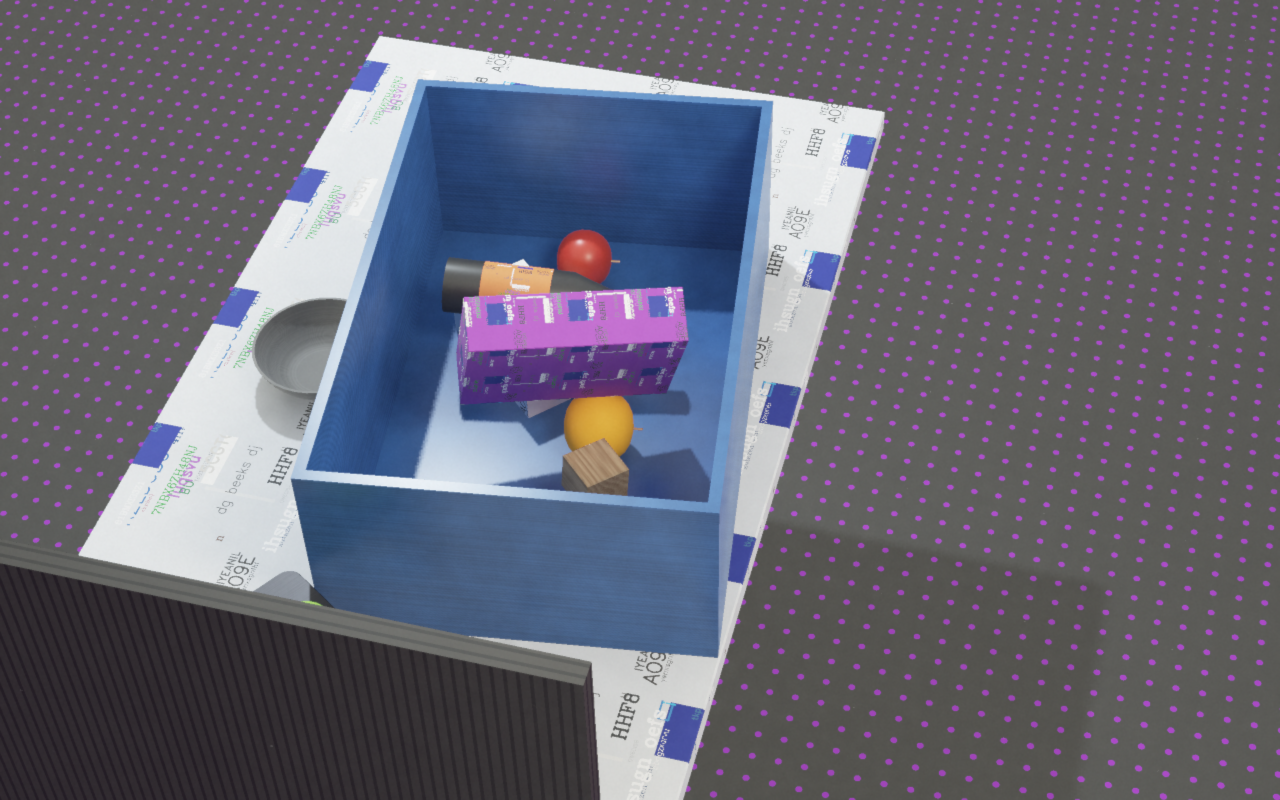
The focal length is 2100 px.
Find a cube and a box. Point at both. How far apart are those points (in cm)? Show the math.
Cube: pixel (595, 470), depth ≈ 208.9 cm
Box: pixel (570, 345), depth ≈ 205.0 cm
Gap across the image ≈ 12.6 cm
Depth gap = 208.9 - 205.0 = 3.9 cm
Straight-line distance = √(gap across the image² + depth gap²) = √(12.6² + 3.9²) = 13.2 cm
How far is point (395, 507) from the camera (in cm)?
196.1
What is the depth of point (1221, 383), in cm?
329.0
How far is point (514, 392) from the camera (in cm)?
216.1
